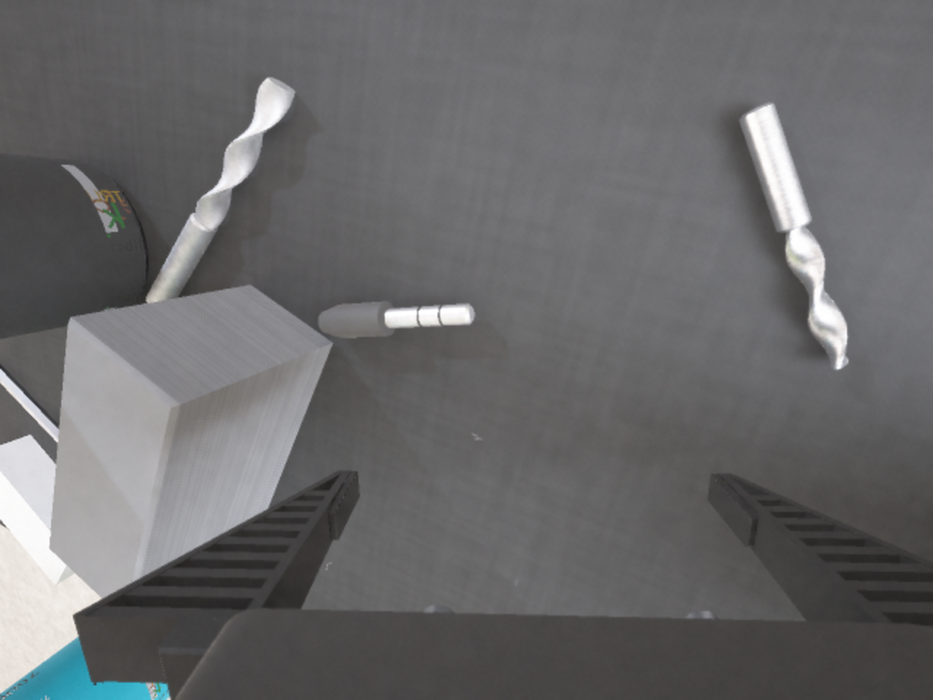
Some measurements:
### To center the drill bit at (x=219, y=200) on the gripper's axis, what sideways and vertical motion is required? Use a full sentence.
The in-plane displacement between the gripper axis and the drill bit at (x=219, y=200) amounts to 10.8cm to the left and 7.3cm up.

### can u tell if the block at (x=174, y=426) is left or right of gripper
Use a full sentence.
For alignment with the block at (x=174, y=426), the direction of travel is left.

### Give the along-axis distance from the fingertip plane to the drill bit at (x=219, y=200). Use a full sentence.
The approach-axis offset between the TCP and the drill bit at (x=219, y=200) is 6.3cm.

### Measure how far the block at (x=29, y=502) sits above or below the gripper's centerline in the wrist view. Use a full sentence.
In the tool frame, the block at (x=29, y=502)'s up/down displacement from the approach line is 8.3cm down.

### To get my fingers lined up with the spot at pixel (x=647, y=137), which way and how far do I move sideways? Use a full sentence.
The left-right offset of the spot at pixel (x=647, y=137) with respect to the end effector is 2.8cm to the right.

### would 5cm of forward travel leave the gripper short of the block at (x=29, y=502)
Yes

### Is the drill bit at (x=792, y=223) or the driver bit at (x=29, y=403) nearer my end effector? Use a full sentence.
Given the drill bit at (x=792, y=223) and the driver bit at (x=29, y=403), the closer one to the gripper is the drill bit.

